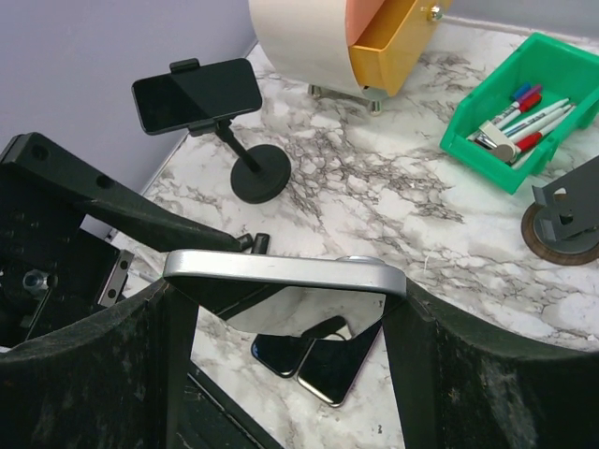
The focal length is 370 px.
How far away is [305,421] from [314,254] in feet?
0.742

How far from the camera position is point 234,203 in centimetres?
64.6

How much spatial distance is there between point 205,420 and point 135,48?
63.3 centimetres

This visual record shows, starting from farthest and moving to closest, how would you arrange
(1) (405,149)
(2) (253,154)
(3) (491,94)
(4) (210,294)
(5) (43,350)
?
(2) (253,154)
(1) (405,149)
(3) (491,94)
(4) (210,294)
(5) (43,350)

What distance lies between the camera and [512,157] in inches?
18.66

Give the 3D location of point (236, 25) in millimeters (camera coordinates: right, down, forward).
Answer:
(-144, -440, 795)

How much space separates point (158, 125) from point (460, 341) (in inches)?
16.96

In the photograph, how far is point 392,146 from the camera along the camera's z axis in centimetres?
57.7

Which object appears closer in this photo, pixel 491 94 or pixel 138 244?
pixel 491 94

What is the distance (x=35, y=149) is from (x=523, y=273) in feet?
1.624

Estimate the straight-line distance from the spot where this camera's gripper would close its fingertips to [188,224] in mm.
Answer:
83

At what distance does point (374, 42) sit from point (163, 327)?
49.6cm

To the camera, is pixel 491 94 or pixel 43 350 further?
pixel 491 94

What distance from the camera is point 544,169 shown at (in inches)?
18.74

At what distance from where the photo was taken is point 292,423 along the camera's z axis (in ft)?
1.563

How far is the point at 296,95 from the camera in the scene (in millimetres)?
691

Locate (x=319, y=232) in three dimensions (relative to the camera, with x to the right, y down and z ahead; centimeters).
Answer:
(2.6, 0.8, 56.6)

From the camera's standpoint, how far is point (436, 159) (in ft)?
1.783

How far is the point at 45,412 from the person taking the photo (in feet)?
0.199

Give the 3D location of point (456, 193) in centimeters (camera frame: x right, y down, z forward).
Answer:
(21.6, -4.8, 51.4)

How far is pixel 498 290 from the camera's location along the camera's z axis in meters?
0.450

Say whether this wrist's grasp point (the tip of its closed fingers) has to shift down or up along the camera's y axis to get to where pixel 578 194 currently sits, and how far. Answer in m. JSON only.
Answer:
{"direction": "up", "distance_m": 0.054}

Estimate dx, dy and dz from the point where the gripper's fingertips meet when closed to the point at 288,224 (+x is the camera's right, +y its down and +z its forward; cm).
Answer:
(-1.6, -2.3, 44.2)

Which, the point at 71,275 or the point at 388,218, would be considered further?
the point at 388,218

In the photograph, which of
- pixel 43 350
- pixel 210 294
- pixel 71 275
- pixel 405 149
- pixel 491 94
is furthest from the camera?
pixel 405 149

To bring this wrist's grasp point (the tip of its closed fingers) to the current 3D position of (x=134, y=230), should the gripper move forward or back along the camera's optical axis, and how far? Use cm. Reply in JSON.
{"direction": "forward", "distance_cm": 6.5}

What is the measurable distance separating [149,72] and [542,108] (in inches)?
26.19
